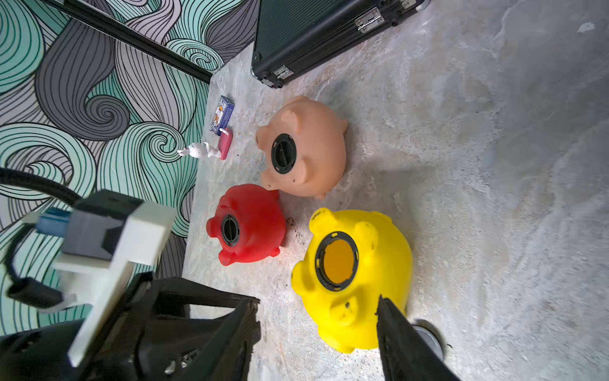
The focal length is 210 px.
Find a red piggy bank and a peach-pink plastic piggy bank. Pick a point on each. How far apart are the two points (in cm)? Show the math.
Red piggy bank: pixel (246, 224), depth ≈ 29.7 cm
Peach-pink plastic piggy bank: pixel (301, 140), depth ≈ 23.2 cm
Offset in the image plane ≈ 12.4 cm
Depth offset = 29.7 - 23.2 = 6.5 cm
Total distance = √(offset in the image plane² + depth offset²) = √(12.4² + 6.5²) = 14.0 cm
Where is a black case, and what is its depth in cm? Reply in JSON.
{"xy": [305, 30], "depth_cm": 30.9}
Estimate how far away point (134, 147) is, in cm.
64.4
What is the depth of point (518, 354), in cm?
16.8
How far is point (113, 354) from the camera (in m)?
0.129
